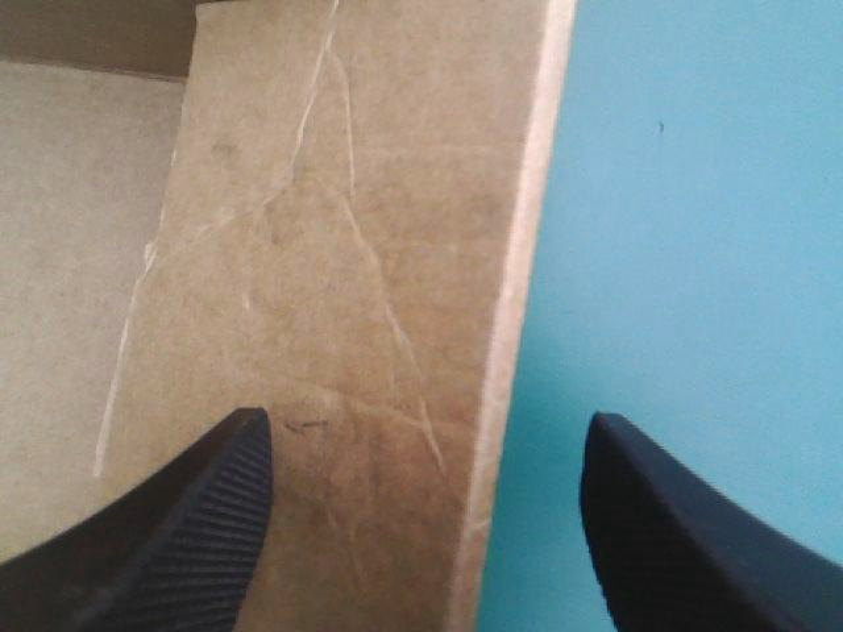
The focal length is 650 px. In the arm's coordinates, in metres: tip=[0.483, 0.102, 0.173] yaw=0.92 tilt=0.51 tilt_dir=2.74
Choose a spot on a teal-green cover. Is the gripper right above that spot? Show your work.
Teal-green cover: pixel (685, 198)
Going straight down, the gripper lands at: (427, 456)
Offset right in the picture: about 0.071 m
Offset up in the picture: about 0.072 m
Picture right, in the arm's axes = (cos(yaw), sin(yaw)) = (cos(0.92), sin(0.92)) = (0.606, 0.796)
Picture up, in the arm's axes = (-sin(yaw), cos(yaw)) = (-0.796, 0.606)
Move = offset right * picture right + offset up * picture up = 0.071 * (0.606, 0.796) + 0.072 * (-0.796, 0.606) = (-0.014, 0.100) m
Target = tip + move = (0.483, 0.102) + (-0.014, 0.100) = (0.469, 0.202) m
Distance to move = sqrt((-0.014)^2 + 0.100^2) = 0.101 m
Lined up (within 0.02 m)? 0.101 >= 0.02, so no
